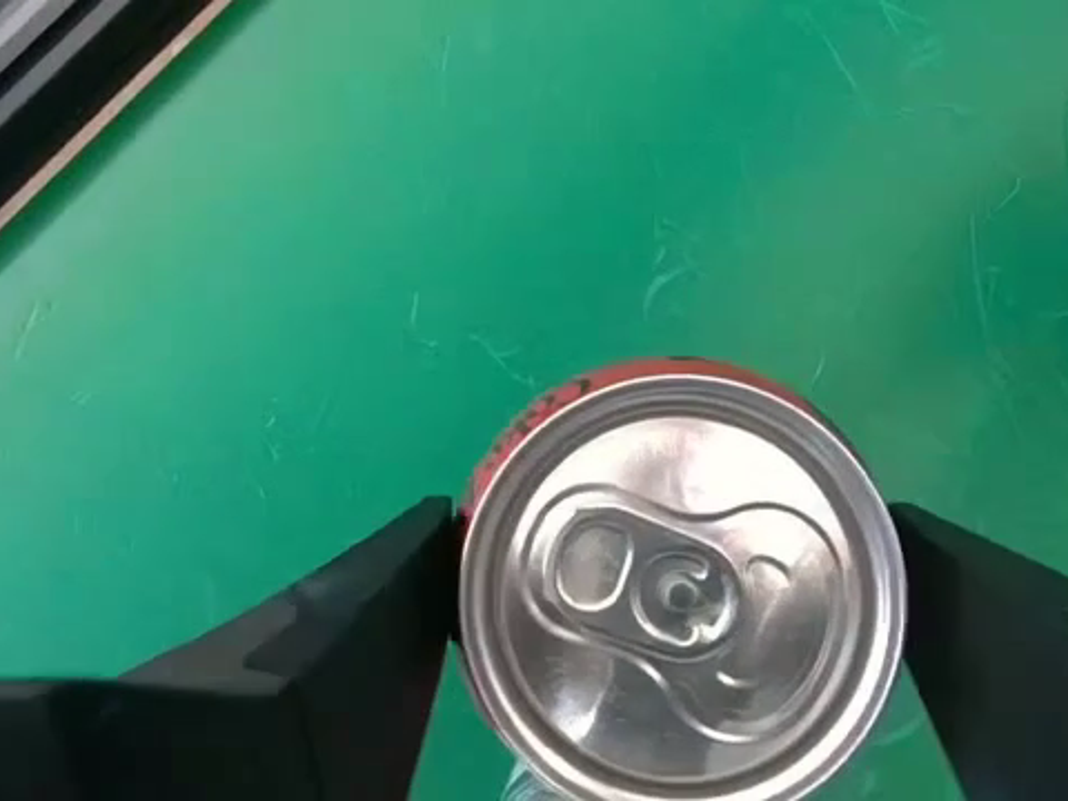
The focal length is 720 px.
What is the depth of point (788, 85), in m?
0.231
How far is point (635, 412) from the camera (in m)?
0.089
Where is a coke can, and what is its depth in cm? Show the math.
Pixel: (684, 570)
Endpoints: (461, 579), (904, 579)
Apparent size = 904 − 461 = 443 px
Real size ≈ 5.3 cm
Depth = focal length × real size ÷ apparent size = 720 × 5.3 ÷ 443 = 8.6 cm
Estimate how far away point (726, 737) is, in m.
0.085
